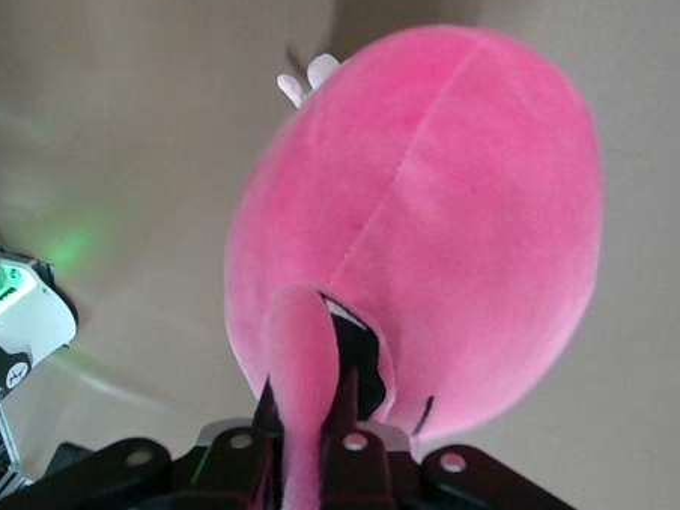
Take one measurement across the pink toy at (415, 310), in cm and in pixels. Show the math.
Physical span ≈ 13.2 cm
Opposite edges: (278, 133), (496, 414)
Span in the image = sqrt((496 - 278)^2 + (414 - 133)^2) = 356 px
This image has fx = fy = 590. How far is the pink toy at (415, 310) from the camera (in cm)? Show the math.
Distance = focal length * physical span / span in the image = 590 * 13.2 / 356 = 21.9 cm
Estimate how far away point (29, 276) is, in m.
0.84
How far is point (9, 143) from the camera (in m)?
0.72
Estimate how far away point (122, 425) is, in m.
1.06
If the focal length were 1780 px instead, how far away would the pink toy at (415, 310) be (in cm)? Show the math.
Distance = focal length * physical span / span in the image = 1780 * 13.2 / 356 = 66.0 cm
